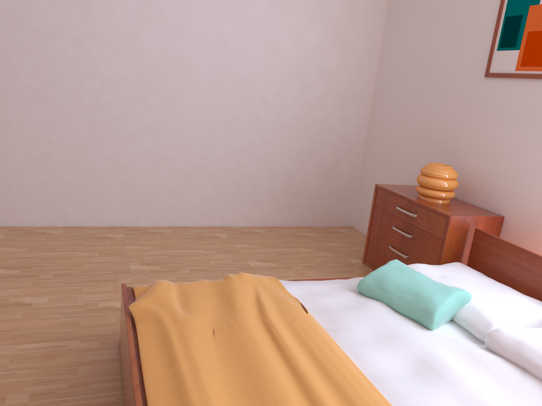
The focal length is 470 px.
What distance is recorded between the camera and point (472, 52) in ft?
10.3

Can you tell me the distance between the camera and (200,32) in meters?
3.60

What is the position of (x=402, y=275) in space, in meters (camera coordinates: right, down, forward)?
(0.62, 0.35, 2.23)

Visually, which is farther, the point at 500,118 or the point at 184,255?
the point at 184,255

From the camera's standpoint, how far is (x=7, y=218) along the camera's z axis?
3.49 meters

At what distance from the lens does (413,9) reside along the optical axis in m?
3.72

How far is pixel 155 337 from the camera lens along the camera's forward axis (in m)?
1.70

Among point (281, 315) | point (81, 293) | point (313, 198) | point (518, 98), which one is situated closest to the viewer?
point (281, 315)

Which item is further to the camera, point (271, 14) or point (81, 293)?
point (271, 14)

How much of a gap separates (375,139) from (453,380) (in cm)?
286

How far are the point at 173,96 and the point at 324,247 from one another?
5.59 ft

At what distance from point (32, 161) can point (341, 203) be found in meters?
2.63

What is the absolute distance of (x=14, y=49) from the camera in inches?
127

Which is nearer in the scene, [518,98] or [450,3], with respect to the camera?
[518,98]

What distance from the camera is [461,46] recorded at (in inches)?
127

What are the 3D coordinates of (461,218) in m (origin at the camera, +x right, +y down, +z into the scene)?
(1.12, 0.09, 2.75)

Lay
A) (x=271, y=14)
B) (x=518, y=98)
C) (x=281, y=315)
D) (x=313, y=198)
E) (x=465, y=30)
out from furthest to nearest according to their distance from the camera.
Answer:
1. (x=313, y=198)
2. (x=271, y=14)
3. (x=465, y=30)
4. (x=518, y=98)
5. (x=281, y=315)

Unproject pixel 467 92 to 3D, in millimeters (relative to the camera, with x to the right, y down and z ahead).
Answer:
(1325, -746, 3172)

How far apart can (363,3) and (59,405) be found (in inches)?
144

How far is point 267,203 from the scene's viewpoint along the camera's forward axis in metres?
4.18

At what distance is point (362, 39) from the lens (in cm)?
407

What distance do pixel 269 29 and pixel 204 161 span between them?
119 cm

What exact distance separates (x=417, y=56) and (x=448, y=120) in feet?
2.18
